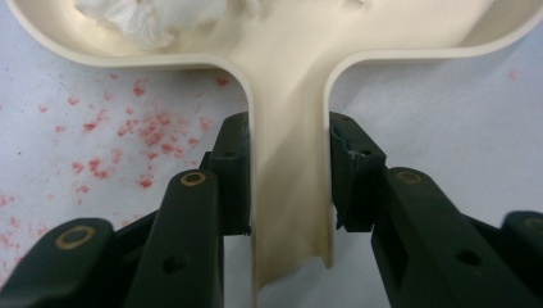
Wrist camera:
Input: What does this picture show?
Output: A black two-fingered gripper holds the handle of a cream-coloured, dustpan-like object over a pale surface.
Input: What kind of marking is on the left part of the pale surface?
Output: Scattered reddish specks
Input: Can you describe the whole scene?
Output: Two black gripper fingers close on either side of a cream-coloured handle that widens into a shallow, rimmed pan. Some crumpled white material rests in the pan. Beneath is a pale, whitish surface with reddish specks scattered mostly on the left.
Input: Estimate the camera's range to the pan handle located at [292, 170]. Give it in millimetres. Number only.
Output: 95
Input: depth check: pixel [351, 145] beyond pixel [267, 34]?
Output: No
